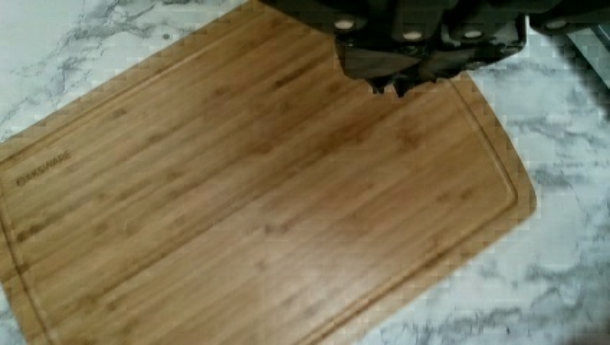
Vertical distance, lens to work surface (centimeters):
38
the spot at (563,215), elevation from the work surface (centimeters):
0
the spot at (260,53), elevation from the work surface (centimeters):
2
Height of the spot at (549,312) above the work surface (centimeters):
0
